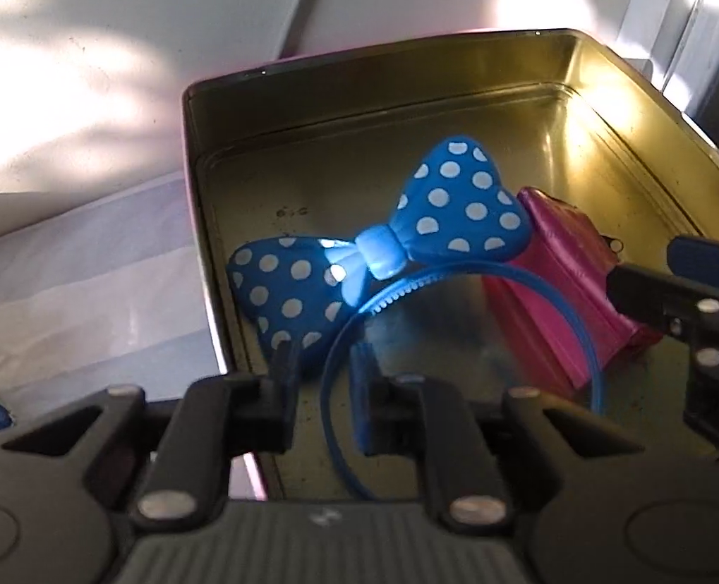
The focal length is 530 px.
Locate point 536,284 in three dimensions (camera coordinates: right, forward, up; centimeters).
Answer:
(8.9, 25.4, 0.2)

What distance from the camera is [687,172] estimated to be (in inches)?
11.93

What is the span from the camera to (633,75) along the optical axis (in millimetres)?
317

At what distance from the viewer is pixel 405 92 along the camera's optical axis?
13.99 inches

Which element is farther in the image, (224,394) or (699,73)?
(699,73)

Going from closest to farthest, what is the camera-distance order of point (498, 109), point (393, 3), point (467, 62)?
point (393, 3)
point (467, 62)
point (498, 109)

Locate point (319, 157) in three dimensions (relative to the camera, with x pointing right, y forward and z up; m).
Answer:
(-0.026, 0.345, 0.090)

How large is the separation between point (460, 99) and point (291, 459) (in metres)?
0.283

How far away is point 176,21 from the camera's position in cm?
25.7

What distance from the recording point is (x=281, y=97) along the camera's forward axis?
321 mm

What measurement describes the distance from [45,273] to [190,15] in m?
0.181

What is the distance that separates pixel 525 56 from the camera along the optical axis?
35.7 cm

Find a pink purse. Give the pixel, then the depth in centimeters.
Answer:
(593, 297), 23.7 centimeters

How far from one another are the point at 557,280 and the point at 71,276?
277 mm

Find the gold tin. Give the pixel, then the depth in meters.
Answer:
(654,118), 0.315 meters

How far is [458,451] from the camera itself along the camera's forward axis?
7.8 cm

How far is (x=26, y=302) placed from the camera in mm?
274

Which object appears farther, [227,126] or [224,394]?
[227,126]

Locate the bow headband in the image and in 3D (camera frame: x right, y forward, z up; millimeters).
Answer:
[411,245], at (25, 257, 23)

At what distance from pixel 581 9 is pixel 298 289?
36.9cm
